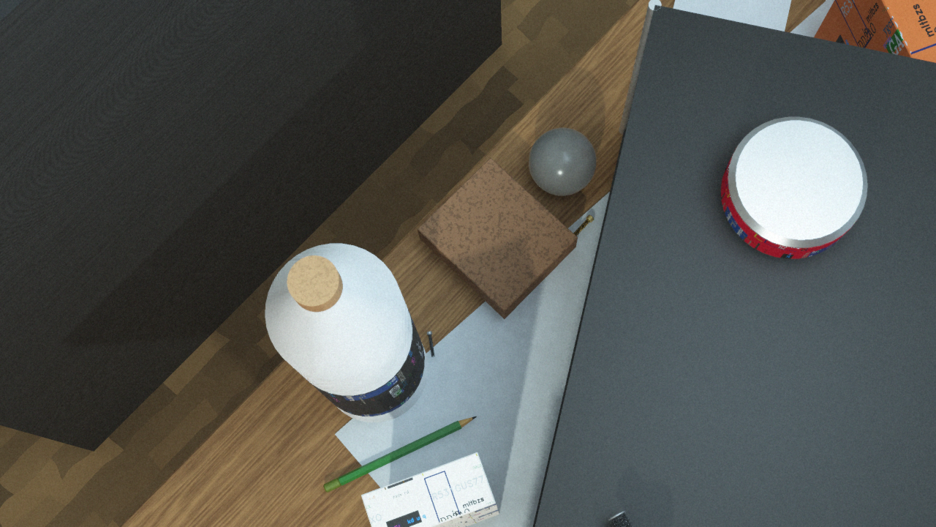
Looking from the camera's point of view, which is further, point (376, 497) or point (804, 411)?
point (376, 497)

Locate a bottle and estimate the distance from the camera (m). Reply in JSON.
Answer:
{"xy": [348, 331], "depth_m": 0.716}

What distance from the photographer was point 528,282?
0.961 m

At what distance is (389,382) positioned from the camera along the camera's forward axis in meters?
0.826

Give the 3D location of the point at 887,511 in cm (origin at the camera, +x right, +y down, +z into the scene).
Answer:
(25.1, 14.8, 70.8)

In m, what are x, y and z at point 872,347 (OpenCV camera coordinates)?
(0.251, 0.052, 0.733)

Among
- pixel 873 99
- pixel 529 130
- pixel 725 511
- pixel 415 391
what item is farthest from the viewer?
pixel 529 130

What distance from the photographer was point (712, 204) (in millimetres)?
760

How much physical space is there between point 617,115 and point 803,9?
193 mm

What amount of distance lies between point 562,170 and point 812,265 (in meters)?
0.270

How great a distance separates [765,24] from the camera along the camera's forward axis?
40.95 inches

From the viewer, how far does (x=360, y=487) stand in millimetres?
958

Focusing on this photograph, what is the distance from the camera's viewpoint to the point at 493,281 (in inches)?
37.88

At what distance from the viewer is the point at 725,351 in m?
0.736

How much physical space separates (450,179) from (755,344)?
1.066 meters

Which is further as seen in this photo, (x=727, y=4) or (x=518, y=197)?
(x=727, y=4)

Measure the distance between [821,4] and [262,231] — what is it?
82.4 cm

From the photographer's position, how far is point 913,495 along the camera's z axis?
71.0 cm
